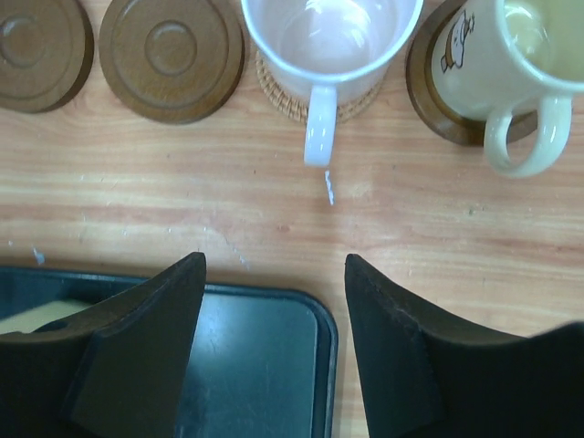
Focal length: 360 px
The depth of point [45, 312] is 25.0 centimeters.
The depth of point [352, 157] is 26.9 centimeters.
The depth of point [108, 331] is 7.1 centimeters.
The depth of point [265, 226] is 28.1 centimeters.
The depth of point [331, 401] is 26.6 centimeters.
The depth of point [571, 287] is 26.5 centimeters.
